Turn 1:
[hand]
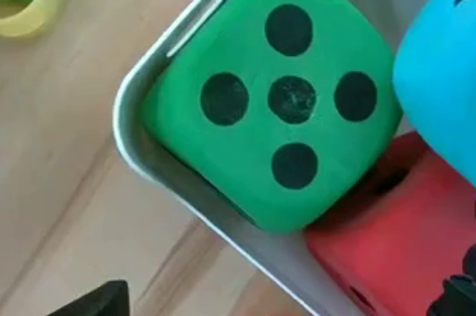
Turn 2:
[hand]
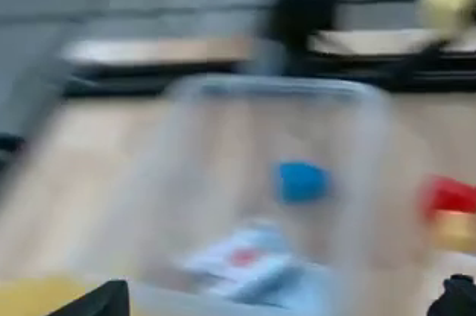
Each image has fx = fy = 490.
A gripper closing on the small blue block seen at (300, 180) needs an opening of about 61 mm.
